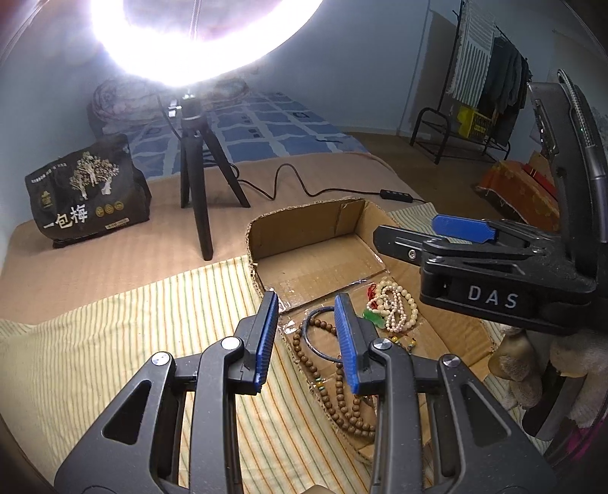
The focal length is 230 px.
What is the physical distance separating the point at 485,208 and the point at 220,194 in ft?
5.10

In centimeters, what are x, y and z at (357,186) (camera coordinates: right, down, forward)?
(10.6, -10.8, 45.4)

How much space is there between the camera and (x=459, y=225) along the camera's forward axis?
0.16 m

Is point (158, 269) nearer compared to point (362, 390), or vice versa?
point (362, 390)

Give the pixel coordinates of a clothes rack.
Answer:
(434, 113)

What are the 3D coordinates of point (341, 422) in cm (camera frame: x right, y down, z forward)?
(3.2, 15.5, 15.3)

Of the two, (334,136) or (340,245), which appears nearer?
(340,245)

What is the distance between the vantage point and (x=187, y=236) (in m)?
0.31

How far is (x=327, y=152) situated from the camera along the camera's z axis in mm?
581

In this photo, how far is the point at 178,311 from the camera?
225 millimetres

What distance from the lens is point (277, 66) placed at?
47.50 inches

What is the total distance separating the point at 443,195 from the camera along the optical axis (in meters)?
1.19

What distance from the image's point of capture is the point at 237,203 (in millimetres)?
378

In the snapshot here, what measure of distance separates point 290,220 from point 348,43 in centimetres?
168.0

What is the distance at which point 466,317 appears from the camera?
19.4 cm

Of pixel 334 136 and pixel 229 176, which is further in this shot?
pixel 334 136

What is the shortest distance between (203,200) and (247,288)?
0.12m

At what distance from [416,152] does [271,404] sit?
1.95 meters
